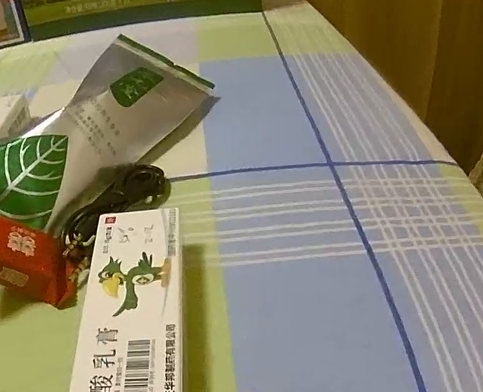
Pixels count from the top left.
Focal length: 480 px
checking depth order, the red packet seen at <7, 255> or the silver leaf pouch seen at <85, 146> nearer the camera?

That would be the red packet.

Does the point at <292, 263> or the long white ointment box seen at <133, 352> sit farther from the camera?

It would be the point at <292, 263>.

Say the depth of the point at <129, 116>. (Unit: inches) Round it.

Roughly 11 inches from the viewpoint.

